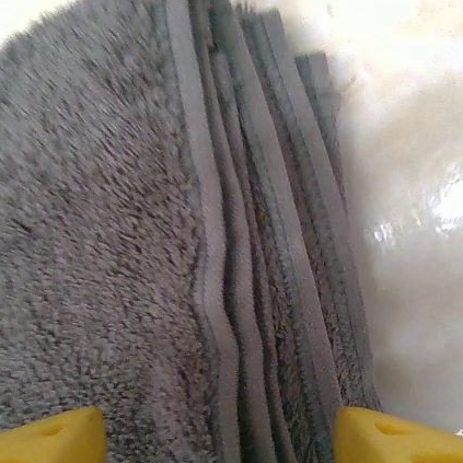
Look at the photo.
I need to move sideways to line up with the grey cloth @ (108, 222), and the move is 1.1 in left.
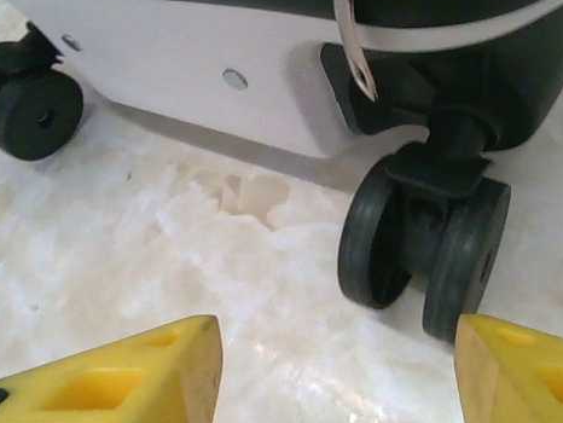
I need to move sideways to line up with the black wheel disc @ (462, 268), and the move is 1.5 in right.
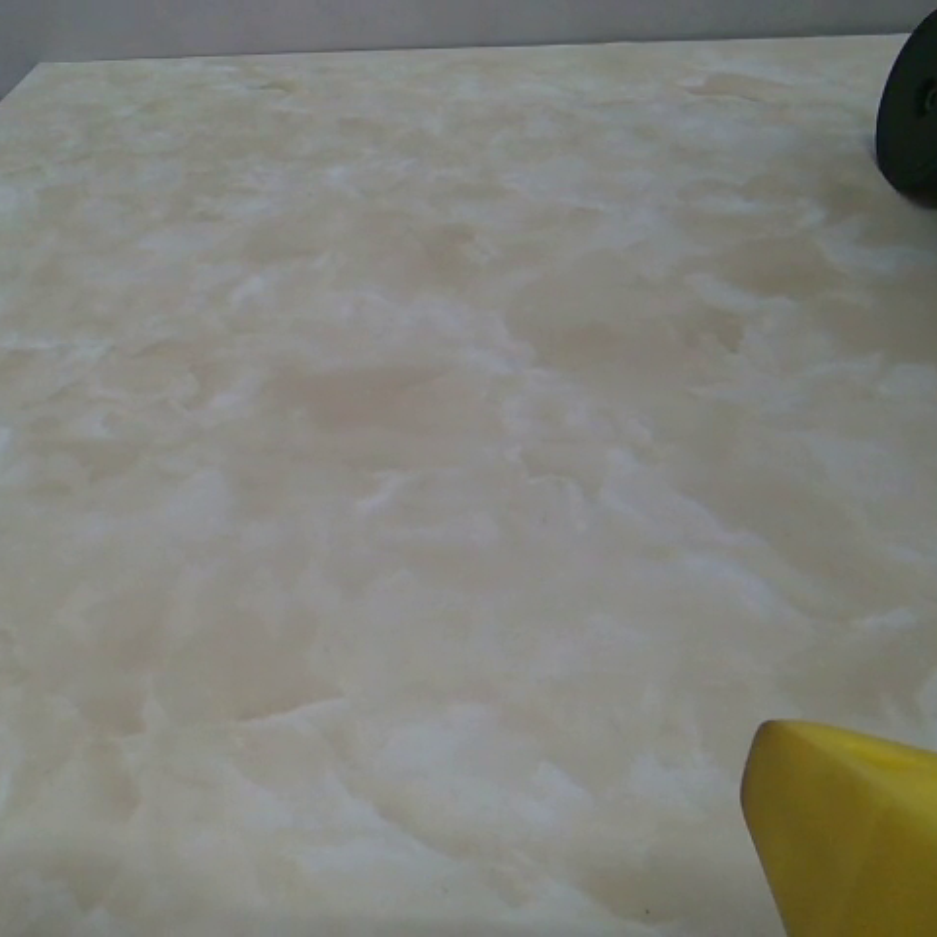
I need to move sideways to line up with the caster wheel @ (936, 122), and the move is 7.6 in right.
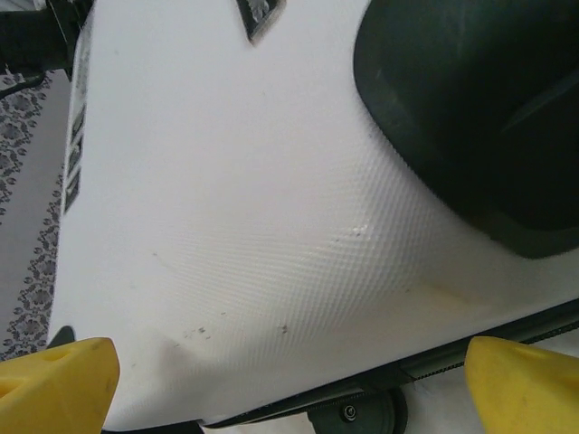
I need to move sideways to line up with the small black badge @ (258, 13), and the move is 0.4 in left.
